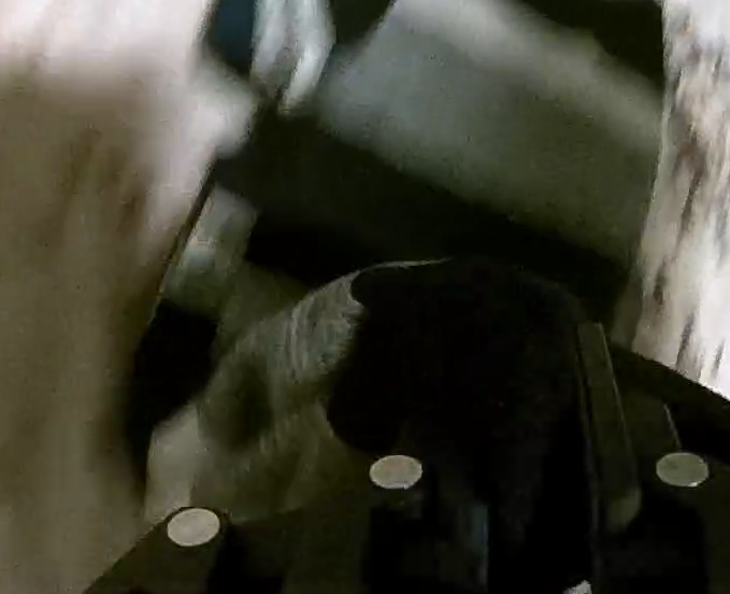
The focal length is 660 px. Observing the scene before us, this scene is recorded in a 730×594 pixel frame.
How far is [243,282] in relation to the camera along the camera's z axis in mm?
220

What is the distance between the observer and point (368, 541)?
0.075 meters

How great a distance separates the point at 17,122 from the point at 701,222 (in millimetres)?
467

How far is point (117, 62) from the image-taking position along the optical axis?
23.0cm

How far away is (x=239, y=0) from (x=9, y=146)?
0.113 meters

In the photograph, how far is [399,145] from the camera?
0.251 m

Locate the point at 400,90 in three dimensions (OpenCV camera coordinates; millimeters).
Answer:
(13, -81, 258)

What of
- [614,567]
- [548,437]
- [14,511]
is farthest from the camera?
[14,511]

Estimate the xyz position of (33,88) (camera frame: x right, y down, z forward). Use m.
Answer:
(-0.122, -0.066, 0.211)

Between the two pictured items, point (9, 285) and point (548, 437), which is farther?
point (9, 285)

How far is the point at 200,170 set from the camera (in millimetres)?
247

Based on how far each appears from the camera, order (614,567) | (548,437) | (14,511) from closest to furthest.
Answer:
(614,567) < (548,437) < (14,511)

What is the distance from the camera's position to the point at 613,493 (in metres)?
0.075

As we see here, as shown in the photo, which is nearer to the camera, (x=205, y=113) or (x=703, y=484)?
(x=703, y=484)

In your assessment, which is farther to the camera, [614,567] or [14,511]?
[14,511]

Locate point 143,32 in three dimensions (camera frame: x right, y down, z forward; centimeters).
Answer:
(-9.0, -9.5, 23.5)

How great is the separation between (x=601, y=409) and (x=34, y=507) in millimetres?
200

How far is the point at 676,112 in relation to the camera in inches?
18.08

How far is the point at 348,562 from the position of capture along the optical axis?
2.83 inches

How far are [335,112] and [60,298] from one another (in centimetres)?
12.3

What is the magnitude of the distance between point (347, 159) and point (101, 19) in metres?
0.110

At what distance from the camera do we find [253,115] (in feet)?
0.833

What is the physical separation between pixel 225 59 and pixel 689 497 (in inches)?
9.33
